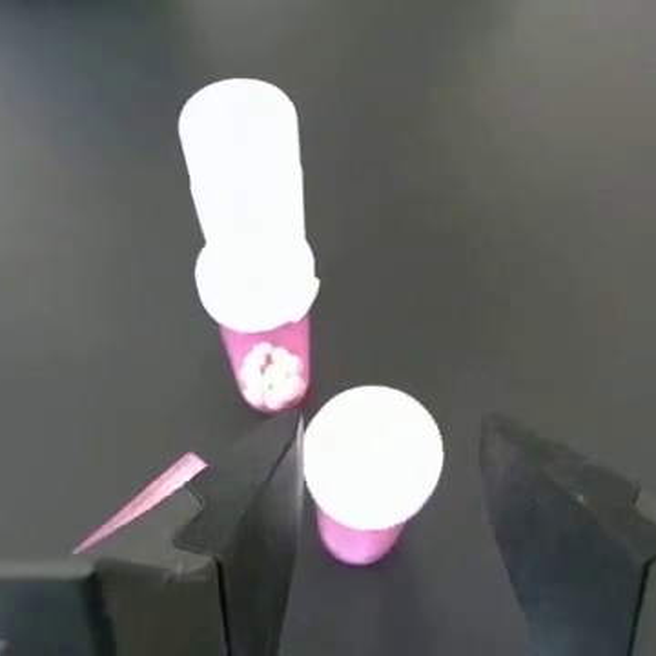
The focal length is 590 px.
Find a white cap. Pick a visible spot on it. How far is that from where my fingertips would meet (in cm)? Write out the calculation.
Where the fingertips would meet: at (395, 437), depth ~ 11.0 cm
White cap: at (239, 119), depth ~ 15.4 cm
Ahead = object depth - fingertip depth = 15.4 - 11.0 = 4.4 cm
Right of the fingertips ~ -3.6 cm
Down from the fingertips ~ -7.5 cm
Distance = sqrt(ahead**2 + right**2 + down**2) = sqrt(4.4**2 + (-3.6)**2 + (-7.5)**2) = 9.4 cm
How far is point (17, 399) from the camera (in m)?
0.18
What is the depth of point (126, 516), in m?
0.15
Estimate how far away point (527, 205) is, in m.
0.22
